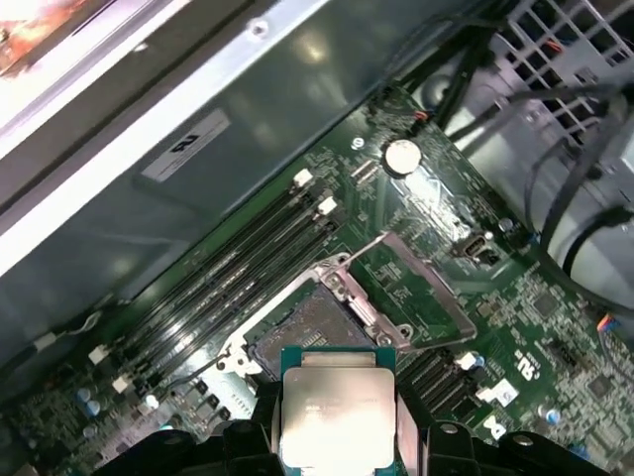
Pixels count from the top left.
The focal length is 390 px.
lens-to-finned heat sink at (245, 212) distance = finned heat sink not found
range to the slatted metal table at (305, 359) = slatted metal table not found
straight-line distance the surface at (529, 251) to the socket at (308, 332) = 5.5 inches
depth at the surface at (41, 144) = 3.2 inches
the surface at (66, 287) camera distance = 5.9 inches
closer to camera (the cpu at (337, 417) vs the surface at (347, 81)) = the cpu at (337, 417)
